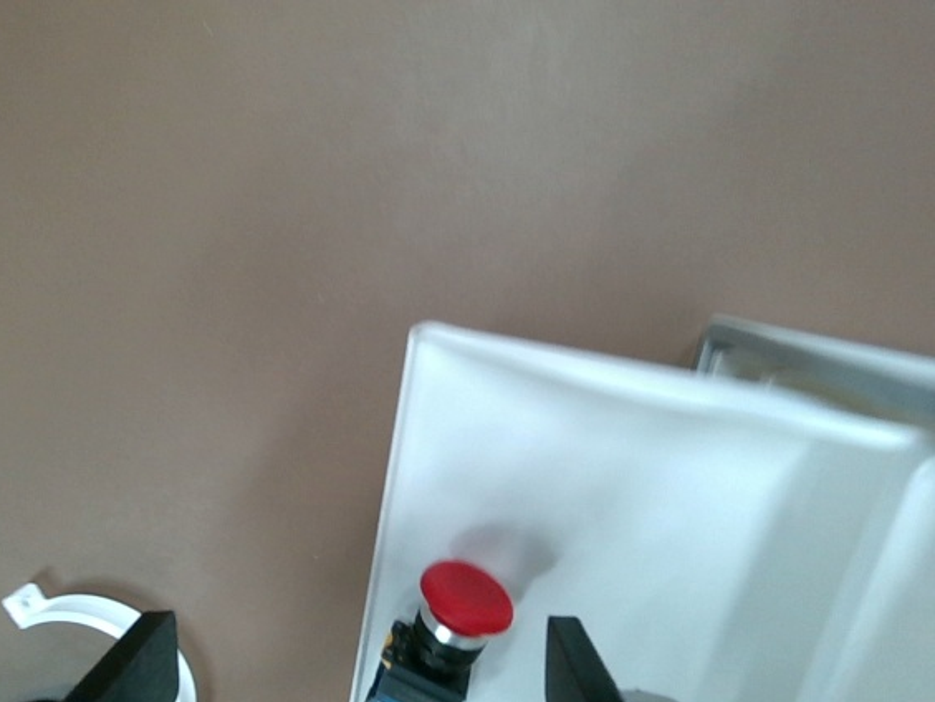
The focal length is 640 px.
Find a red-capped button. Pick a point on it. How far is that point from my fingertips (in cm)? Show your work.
Where the fingertips would meet: at (367, 633), depth ≈ 16.4 cm
Red-capped button: at (469, 603), depth ≈ 23.4 cm
Ahead = object depth - fingertip depth = 23.4 - 16.4 = 7.0 cm
Right of the fingertips ≈ 3.3 cm
Down from the fingertips ≈ 1.5 cm
Straight-line distance = √(ahead² + right² + down²) = √(7.0² + 3.3² + 1.5²) = 7.9 cm
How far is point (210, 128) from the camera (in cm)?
38.4
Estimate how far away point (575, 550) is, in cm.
25.4
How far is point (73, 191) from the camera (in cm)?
40.5
